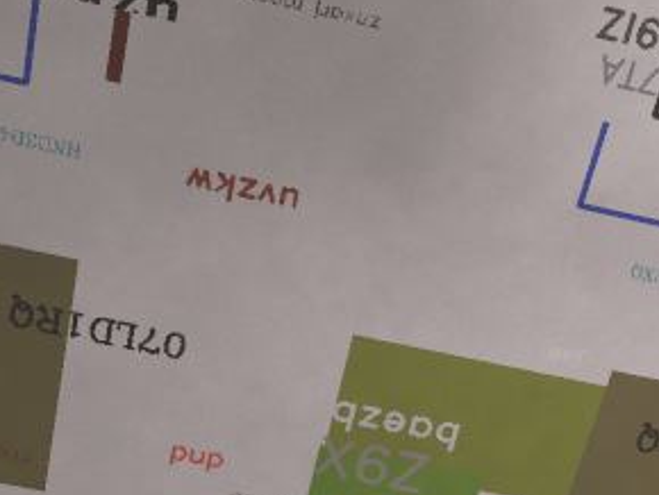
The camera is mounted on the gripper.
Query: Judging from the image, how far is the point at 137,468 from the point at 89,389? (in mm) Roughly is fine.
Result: about 16 millimeters
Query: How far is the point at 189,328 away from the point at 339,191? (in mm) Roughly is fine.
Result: about 32 millimeters
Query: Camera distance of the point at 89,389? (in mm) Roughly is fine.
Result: about 173 millimeters
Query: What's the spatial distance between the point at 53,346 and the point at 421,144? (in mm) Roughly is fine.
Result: about 66 millimeters
